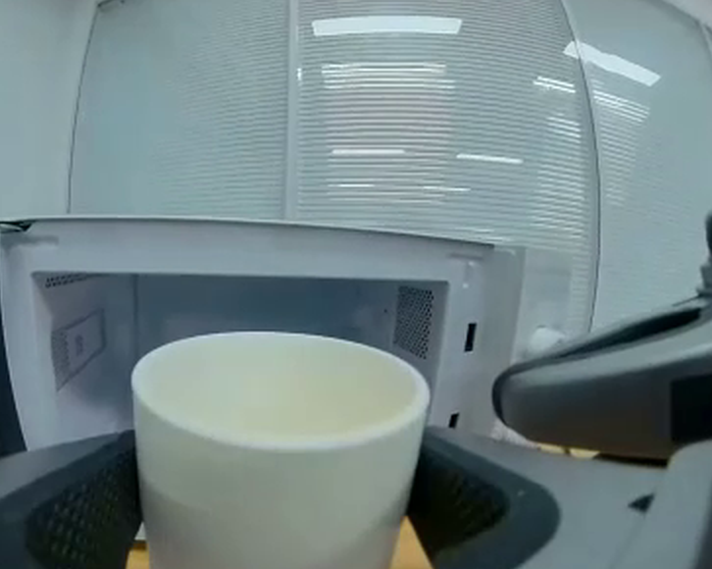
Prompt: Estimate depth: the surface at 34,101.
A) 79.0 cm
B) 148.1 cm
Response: A)

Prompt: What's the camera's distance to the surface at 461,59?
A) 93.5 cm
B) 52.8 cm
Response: A)

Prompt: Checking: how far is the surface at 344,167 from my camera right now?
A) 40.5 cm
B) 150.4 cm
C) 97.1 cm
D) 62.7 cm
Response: C)

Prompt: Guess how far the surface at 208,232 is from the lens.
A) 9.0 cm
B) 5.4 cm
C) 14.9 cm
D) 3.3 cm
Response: C)

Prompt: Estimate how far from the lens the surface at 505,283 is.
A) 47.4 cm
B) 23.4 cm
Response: B)

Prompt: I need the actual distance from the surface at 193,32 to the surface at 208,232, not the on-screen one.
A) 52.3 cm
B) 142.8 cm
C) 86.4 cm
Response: B)

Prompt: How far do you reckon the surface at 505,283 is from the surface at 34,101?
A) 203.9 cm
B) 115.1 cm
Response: A)

